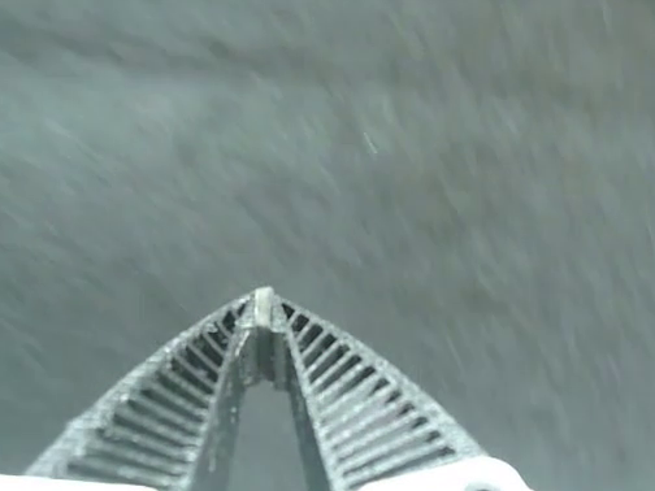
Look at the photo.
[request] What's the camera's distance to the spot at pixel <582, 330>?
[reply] 17.5 cm, roughly.
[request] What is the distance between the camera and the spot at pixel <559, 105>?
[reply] I'd say 19.1 cm.
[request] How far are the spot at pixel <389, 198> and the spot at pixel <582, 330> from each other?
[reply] approx 6.8 cm
